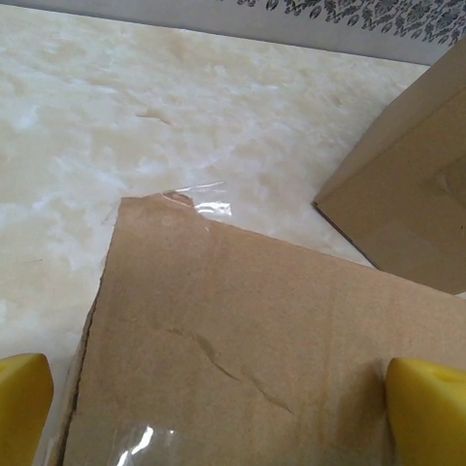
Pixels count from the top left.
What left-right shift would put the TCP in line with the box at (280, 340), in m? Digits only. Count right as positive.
0.015
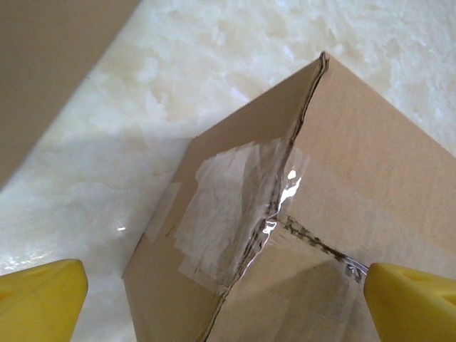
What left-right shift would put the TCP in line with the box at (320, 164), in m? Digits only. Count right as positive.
0.032
